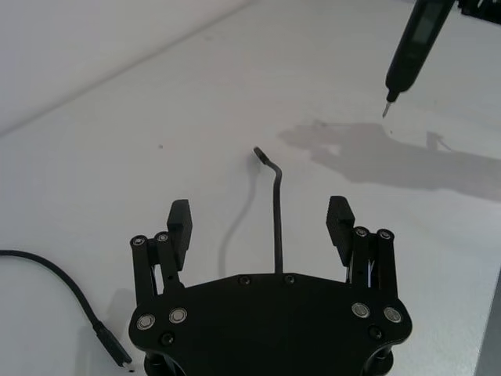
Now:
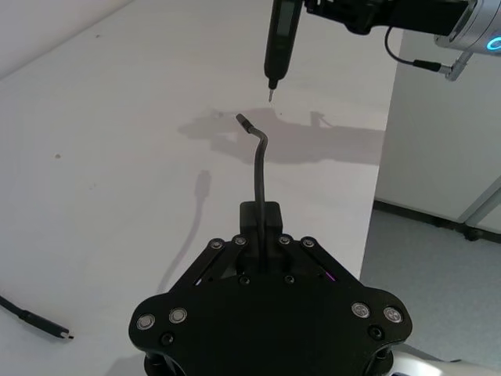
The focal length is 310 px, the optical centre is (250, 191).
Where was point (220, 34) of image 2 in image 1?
[328, 44]
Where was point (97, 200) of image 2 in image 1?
[190, 197]
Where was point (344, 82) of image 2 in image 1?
[470, 103]
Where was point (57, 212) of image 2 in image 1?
[152, 203]
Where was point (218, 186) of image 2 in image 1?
[314, 201]
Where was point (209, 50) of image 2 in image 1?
[316, 59]
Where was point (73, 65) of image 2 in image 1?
[184, 65]
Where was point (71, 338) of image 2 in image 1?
hidden
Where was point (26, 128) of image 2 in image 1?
[136, 119]
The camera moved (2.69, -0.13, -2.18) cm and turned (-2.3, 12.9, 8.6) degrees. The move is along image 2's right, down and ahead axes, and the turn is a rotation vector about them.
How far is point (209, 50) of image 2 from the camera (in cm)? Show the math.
Same point in image 1: (316, 59)
Lens distortion: small
Without the rotation = (316, 59) rotated by (2.3, -12.9, -8.6) degrees = (225, 43)
Shift in x = 225 - 209 = 16 px
Pixels from centre = 225 - 250 = -25 px
Depth = (focal length * move right - pixels from centre * move ahead) / shift = (310 * 2.69 - (-25) * (-2.18)) / 16 = (833.9 - 54.5) / 16 = 779.4 / 16 = 48.7 cm
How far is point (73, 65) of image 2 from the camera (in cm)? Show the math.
Same point in image 1: (184, 65)
Lens distortion: small
Without the rotation = (184, 65) rotated by (2.3, -12.9, -8.6) degrees = (82, 57)
Shift in x = 82 - 73 = 9 px, too small to triangulate
Depth by eye: about 44.6 cm
